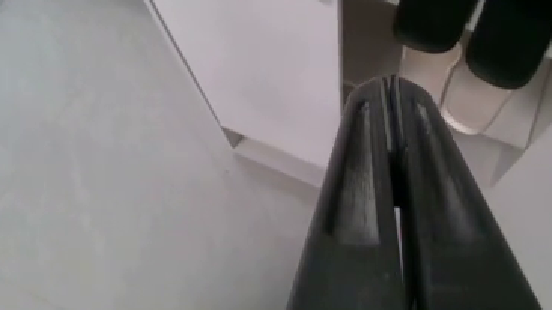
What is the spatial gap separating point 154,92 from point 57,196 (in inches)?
12.80

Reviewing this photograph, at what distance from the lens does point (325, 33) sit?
0.561 metres

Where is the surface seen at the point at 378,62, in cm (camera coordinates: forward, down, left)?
(79.4, -15.3, -16.9)

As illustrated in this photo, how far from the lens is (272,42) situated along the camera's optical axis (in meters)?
0.635

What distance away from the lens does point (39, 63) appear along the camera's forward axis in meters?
1.375

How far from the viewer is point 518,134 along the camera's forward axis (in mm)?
739

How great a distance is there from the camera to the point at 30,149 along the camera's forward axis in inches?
51.31

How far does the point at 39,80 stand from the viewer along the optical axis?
4.458 feet

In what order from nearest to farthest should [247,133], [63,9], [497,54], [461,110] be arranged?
1. [497,54]
2. [461,110]
3. [247,133]
4. [63,9]

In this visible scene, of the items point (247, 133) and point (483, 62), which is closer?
point (483, 62)

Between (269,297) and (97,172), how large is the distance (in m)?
0.510

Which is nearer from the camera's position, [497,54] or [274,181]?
[497,54]

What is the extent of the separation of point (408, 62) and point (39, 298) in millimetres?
950

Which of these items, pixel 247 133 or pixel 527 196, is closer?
pixel 527 196

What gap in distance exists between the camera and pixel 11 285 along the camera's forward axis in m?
1.212

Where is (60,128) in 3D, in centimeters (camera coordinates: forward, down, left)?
(130.8, -6.9, 52.0)

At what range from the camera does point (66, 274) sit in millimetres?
1196

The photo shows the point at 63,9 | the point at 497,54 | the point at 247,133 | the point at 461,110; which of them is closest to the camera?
the point at 497,54

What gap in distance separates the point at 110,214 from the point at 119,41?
1.497 ft

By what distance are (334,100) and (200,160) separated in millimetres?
584

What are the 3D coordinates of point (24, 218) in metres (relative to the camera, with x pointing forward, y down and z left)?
(1.252, 0.143, 0.568)

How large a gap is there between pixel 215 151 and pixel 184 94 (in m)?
0.174

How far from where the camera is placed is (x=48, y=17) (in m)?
1.416
